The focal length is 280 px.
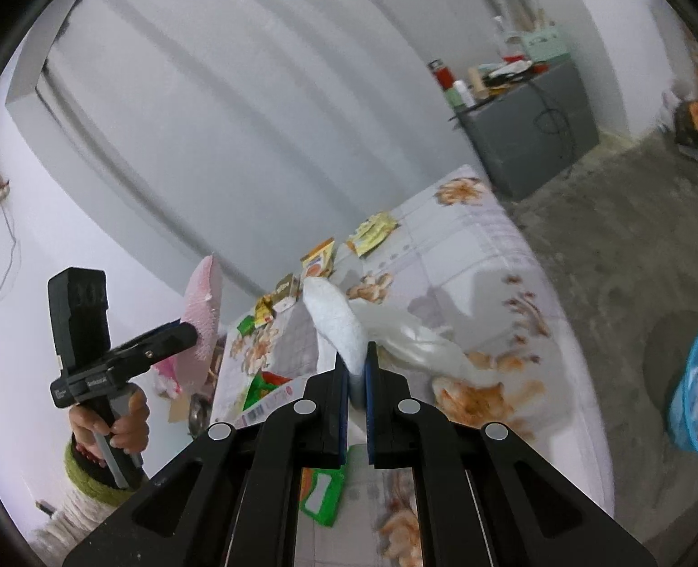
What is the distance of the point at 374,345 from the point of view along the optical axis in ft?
0.36

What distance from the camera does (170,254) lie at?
1210 mm

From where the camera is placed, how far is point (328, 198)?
1103mm

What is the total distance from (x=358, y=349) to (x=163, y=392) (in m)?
1.69

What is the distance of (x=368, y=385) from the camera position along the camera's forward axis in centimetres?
8.8

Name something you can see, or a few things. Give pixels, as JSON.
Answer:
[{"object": "blue bin", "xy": [694, 390]}]

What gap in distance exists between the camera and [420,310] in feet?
1.07

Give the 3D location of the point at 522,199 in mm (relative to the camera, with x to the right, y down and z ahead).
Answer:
(667, -326, 898)

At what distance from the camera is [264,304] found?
1.993 feet

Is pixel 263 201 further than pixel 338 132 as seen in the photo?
Yes

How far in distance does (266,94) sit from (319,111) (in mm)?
215

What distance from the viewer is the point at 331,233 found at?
1209 millimetres

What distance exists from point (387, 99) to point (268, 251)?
2.732ft

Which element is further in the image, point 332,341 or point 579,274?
point 579,274

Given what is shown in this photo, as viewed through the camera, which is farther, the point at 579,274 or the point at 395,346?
the point at 579,274

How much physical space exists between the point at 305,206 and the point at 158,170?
0.71 meters

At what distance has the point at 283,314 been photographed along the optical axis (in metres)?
0.58

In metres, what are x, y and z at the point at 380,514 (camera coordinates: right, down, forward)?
(0.027, 0.217, 0.196)
